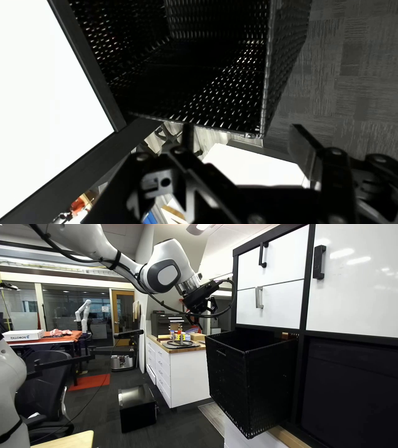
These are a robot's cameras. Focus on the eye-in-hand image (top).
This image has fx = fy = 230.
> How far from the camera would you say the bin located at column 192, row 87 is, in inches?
~13.8 in
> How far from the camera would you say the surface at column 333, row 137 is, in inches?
~63.1 in
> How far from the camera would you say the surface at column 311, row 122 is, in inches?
~64.2 in
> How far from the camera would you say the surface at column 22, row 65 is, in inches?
~8.6 in
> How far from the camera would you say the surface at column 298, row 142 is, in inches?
~5.9 in
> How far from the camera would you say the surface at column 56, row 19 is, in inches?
~9.1 in
